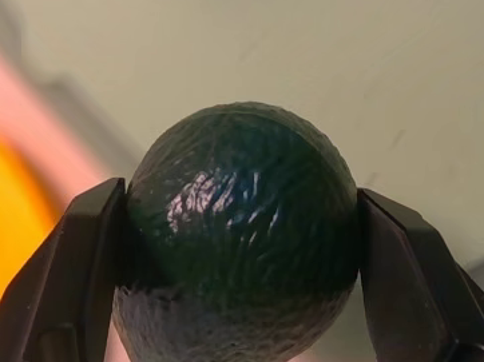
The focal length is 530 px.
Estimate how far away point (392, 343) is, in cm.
10.1
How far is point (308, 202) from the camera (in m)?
0.105
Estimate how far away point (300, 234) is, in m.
0.103
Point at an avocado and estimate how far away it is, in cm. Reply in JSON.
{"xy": [241, 259], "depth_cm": 10.2}
